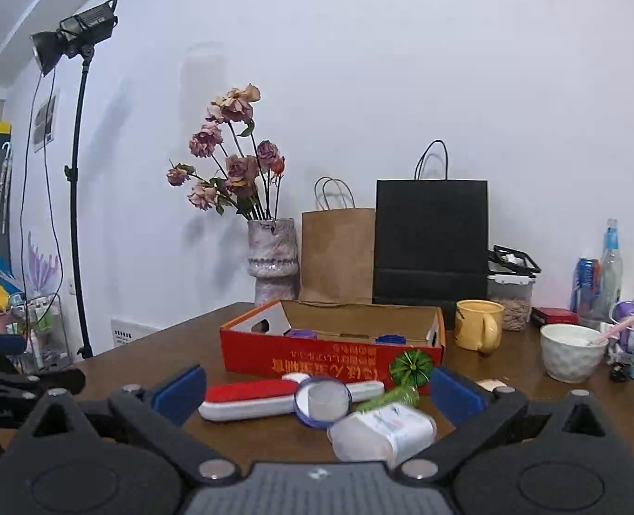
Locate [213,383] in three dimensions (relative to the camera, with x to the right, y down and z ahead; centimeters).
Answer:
(-15.4, 18.4, 47.2)

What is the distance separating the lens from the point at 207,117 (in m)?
0.78

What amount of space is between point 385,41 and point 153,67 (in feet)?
3.06

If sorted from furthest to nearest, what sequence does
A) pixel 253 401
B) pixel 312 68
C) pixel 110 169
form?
pixel 110 169, pixel 312 68, pixel 253 401

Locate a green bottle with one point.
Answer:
(389, 397)

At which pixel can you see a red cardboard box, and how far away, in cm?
(272, 355), 48.6 cm

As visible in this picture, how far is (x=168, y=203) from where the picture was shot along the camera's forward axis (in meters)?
1.15

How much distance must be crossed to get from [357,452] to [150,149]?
1.27 meters

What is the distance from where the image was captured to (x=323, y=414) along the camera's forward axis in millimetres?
347

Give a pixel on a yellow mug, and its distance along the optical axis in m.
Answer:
[479, 324], 0.563 m

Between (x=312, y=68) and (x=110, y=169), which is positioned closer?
(x=312, y=68)

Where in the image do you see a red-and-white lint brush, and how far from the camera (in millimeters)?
(249, 399), 371 millimeters

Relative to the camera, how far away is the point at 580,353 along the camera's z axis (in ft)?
1.23

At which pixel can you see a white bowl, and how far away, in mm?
(572,352), 380 mm

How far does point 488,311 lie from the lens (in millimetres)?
562

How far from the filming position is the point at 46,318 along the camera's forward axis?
4.531 ft

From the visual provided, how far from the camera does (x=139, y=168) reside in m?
1.20

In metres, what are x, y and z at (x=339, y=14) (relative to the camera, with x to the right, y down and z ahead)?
(0.065, -0.734, 0.850)

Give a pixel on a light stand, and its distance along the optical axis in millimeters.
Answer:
[73,184], 868 millimeters

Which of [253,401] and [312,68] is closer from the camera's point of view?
[253,401]

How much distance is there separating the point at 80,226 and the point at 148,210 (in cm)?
56.4

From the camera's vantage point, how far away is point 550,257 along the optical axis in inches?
27.94

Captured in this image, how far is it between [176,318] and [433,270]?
921 mm
